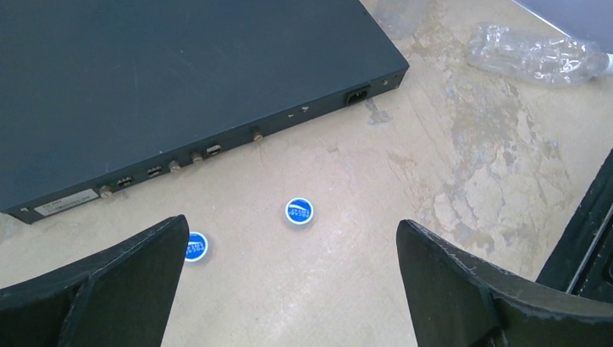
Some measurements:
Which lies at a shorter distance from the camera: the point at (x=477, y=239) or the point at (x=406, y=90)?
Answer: point at (x=477, y=239)
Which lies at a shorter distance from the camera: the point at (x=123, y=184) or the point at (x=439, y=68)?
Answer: point at (x=123, y=184)
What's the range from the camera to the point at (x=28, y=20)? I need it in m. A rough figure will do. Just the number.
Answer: 0.41
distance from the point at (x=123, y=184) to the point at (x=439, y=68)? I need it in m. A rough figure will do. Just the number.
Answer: 0.42
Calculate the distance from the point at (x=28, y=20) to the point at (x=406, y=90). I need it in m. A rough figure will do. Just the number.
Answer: 0.46
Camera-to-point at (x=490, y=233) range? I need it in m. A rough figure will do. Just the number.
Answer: 0.40
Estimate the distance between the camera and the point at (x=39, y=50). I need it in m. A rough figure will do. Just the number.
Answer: 0.39
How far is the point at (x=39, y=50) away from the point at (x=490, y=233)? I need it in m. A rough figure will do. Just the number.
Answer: 0.53
